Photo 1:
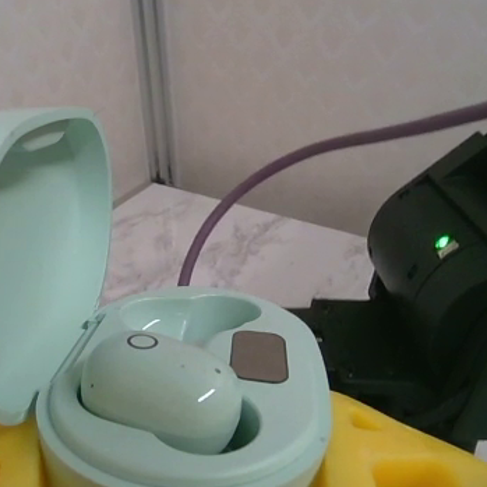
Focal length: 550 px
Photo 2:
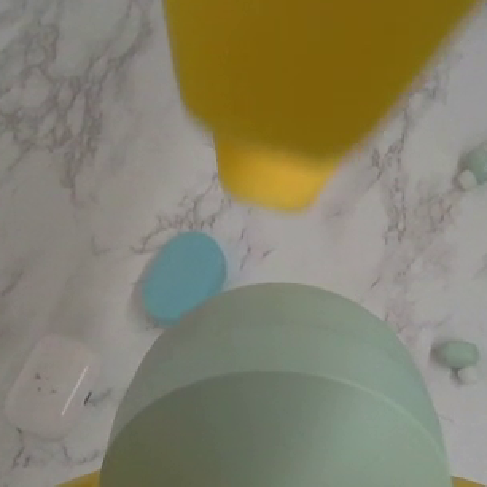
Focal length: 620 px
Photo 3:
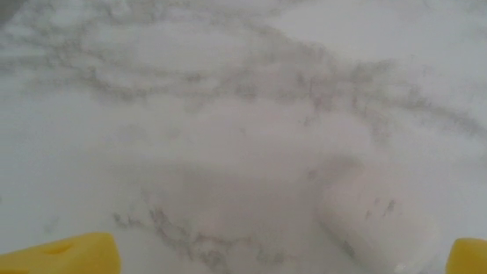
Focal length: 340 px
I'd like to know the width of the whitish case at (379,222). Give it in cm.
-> 6 cm
